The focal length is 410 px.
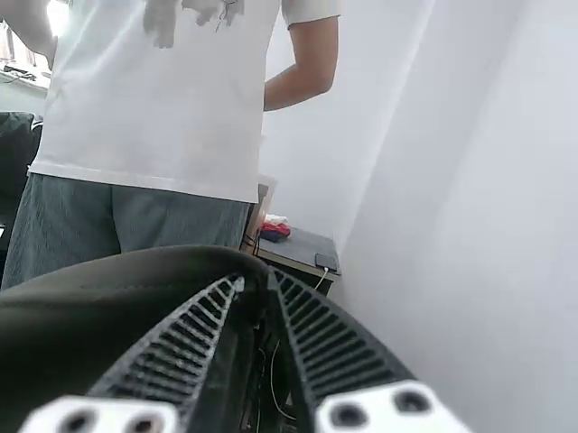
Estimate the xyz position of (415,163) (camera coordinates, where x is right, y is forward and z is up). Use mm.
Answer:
(576, 1786, 210)

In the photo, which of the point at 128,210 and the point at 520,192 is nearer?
the point at 128,210

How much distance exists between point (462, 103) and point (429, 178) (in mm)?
321

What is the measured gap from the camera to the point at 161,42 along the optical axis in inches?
27.39

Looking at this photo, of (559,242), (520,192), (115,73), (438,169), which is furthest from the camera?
(438,169)

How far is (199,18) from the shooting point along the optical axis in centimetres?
70.9

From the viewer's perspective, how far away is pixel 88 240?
73.3 centimetres

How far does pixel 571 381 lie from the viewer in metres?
0.835

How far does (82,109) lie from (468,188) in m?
1.235

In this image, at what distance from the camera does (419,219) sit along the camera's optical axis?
1.633 metres

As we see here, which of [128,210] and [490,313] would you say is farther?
[490,313]

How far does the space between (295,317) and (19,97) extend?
101.24 inches

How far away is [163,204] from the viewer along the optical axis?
70.6 cm

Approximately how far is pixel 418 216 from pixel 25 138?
1.694m

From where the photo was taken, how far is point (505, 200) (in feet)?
4.107

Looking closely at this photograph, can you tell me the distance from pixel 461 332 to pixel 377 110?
1.153 meters

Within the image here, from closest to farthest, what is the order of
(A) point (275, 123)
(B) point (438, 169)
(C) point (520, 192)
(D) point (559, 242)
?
(D) point (559, 242) < (C) point (520, 192) < (B) point (438, 169) < (A) point (275, 123)

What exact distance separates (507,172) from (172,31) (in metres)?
1.083

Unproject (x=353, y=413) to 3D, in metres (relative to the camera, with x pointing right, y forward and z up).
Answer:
(0.013, 0.076, -0.037)

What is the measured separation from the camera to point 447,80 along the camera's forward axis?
5.805ft

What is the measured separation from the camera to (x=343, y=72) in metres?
1.974

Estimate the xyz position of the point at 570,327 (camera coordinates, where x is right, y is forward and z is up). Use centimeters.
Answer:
(62.4, 89.1, -25.1)
